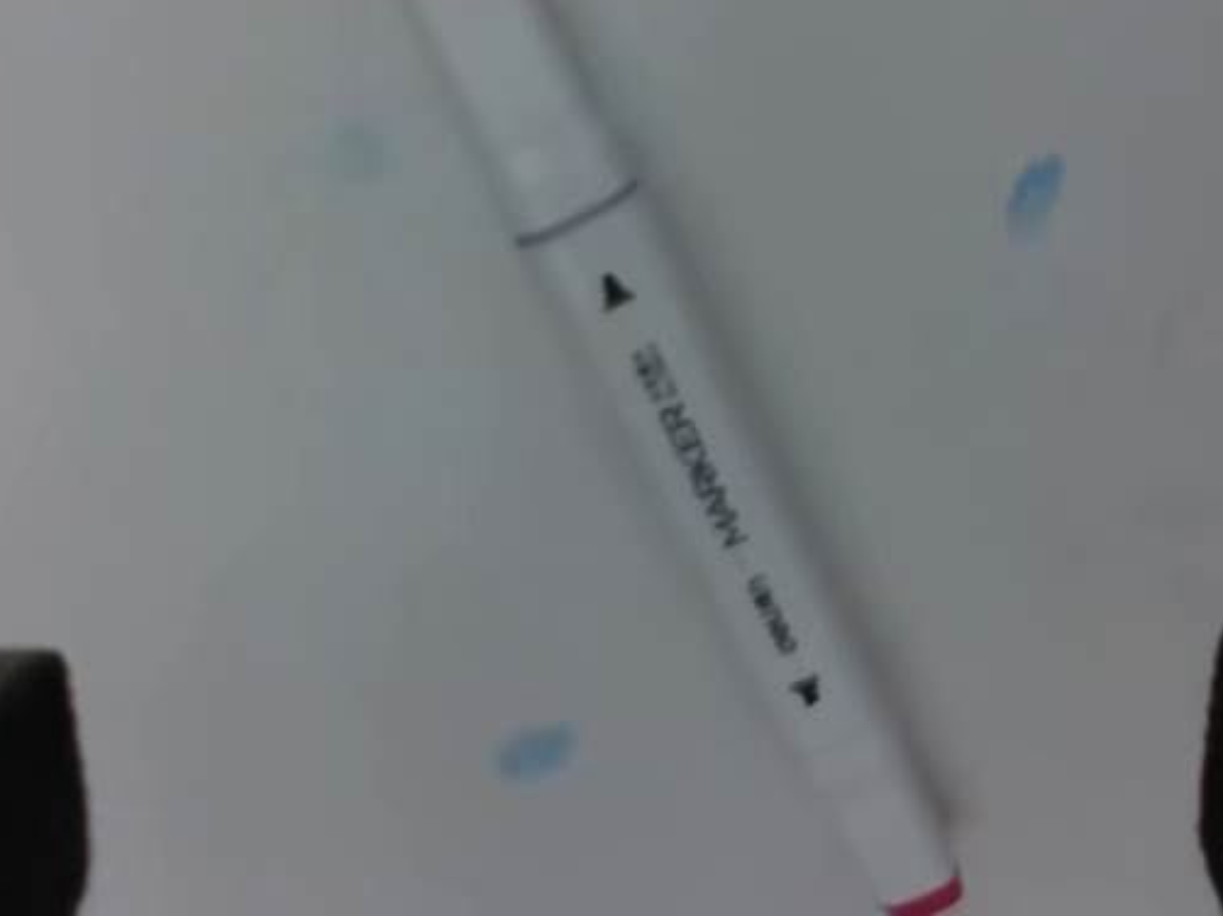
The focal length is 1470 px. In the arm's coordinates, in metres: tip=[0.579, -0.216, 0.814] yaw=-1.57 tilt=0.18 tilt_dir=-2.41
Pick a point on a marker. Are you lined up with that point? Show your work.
Marker: at (657, 392)
Where the gripper would land: (558, 280)
Offset right in the picture ≈ 0.012 m
Offset up in the picture ≈ -0.017 m
Picture right, in the arm's axes = (cos(yaw), sin(yaw)) = (cos(-1.57), sin(-1.57)) = (0.001, -1.000)
Picture up, in the arm's axes = (-sin(yaw), cos(yaw)) = (1.000, 0.001)
Move = offset right × picture right + offset up × picture up = 0.012 × (0.001, -1.000) + (-0.017) × (1.000, 0.001) = (-0.017, -0.012) m
Target = tip + move = (0.579, -0.216) + (-0.017, -0.012) = (0.562, -0.228) m
Distance to move = √((-0.017)² + (-0.012)²) = 0.021 m
Lined up (within 0.02 m)? 0.021 ≥ 0.02, so no
